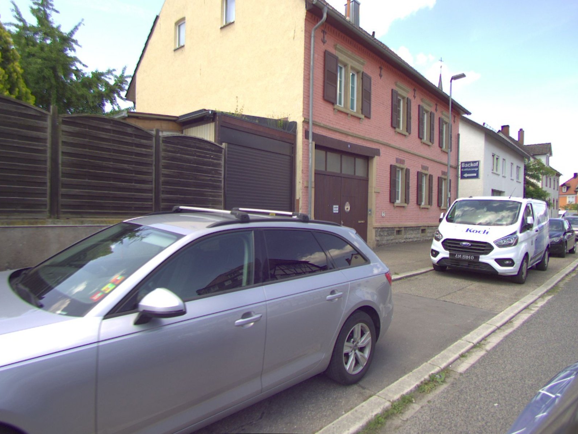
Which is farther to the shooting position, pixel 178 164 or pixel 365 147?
pixel 365 147

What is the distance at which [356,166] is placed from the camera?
13787 millimetres

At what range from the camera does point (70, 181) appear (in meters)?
5.77

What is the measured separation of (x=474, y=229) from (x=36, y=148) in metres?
8.97

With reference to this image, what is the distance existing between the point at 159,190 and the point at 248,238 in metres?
5.01

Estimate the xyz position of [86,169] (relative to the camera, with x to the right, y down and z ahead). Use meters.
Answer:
(-3.50, -0.78, 5.94)

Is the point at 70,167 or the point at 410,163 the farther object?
the point at 410,163

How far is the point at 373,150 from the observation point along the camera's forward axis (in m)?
14.3

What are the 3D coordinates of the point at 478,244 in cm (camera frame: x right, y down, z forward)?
(426, 59, 844)

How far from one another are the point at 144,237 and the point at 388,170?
1394cm

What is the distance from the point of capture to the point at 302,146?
10881 millimetres

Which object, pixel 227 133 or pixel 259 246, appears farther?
pixel 227 133

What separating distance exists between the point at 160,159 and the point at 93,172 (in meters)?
1.37

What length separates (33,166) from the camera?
209 inches

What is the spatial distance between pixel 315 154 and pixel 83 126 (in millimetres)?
7017

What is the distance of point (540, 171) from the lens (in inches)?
1507

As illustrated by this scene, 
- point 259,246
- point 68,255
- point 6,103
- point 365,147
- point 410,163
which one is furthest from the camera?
point 410,163

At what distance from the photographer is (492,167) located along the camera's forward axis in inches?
1068

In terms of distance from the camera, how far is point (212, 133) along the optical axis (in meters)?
8.73

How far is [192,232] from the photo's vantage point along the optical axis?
2.31 m

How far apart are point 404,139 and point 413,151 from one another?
1.03 metres

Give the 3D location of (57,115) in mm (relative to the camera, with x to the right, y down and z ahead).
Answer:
(-3775, -1589, 5561)

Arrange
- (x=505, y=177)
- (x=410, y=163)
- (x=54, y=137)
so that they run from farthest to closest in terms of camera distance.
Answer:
(x=505, y=177), (x=410, y=163), (x=54, y=137)
